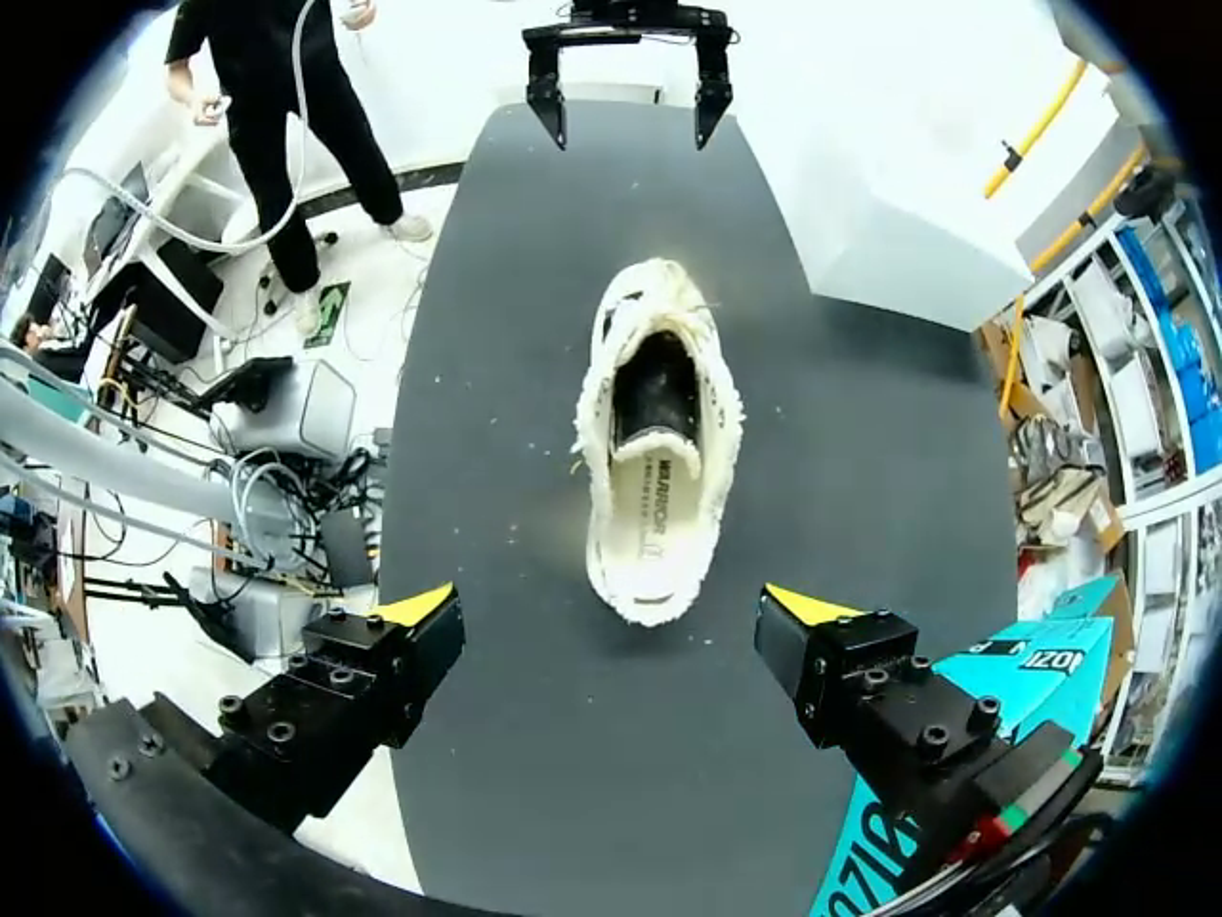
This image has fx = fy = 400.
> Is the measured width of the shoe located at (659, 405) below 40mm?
No
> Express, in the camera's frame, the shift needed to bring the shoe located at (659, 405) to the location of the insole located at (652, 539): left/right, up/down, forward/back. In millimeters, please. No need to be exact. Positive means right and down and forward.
-2, 83, 25
